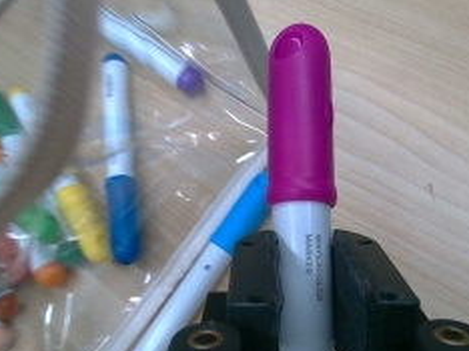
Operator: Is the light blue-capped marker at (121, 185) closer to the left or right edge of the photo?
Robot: left
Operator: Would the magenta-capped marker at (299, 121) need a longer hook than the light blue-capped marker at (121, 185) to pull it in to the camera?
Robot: no
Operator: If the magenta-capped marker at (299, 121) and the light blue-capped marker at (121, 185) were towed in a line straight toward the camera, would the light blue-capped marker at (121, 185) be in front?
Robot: no
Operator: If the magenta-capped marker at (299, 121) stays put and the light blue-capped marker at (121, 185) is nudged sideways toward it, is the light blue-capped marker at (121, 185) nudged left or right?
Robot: right
